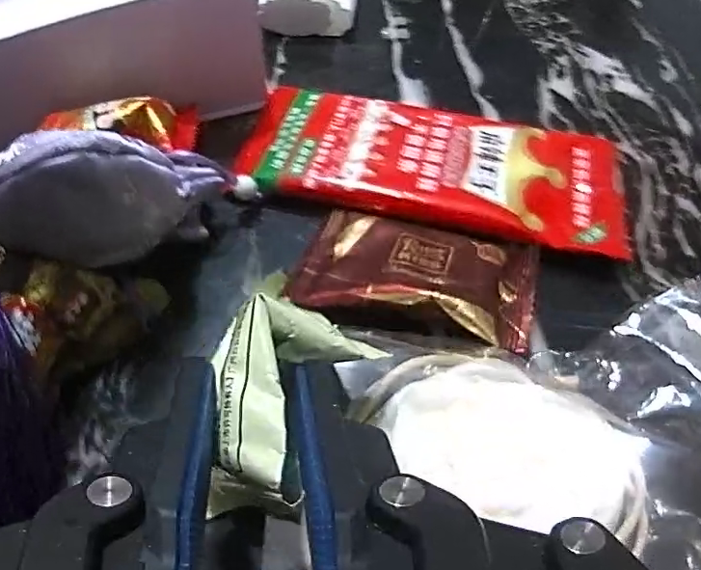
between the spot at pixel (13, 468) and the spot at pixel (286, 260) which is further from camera the spot at pixel (286, 260)
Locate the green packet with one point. (256, 410)
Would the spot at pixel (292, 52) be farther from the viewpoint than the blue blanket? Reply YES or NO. The camera can't see the blue blanket from here.
